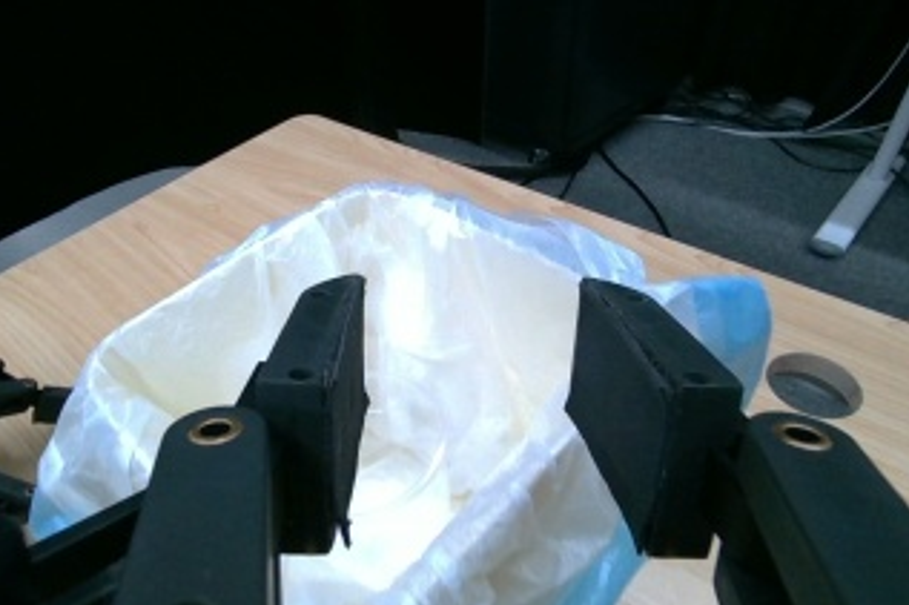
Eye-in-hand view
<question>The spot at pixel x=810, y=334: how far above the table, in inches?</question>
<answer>Approx. 0.0 in</answer>
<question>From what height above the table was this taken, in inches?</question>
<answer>Approx. 11.9 in</answer>
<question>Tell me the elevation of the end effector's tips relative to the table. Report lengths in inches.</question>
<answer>Approx. 8.7 in</answer>
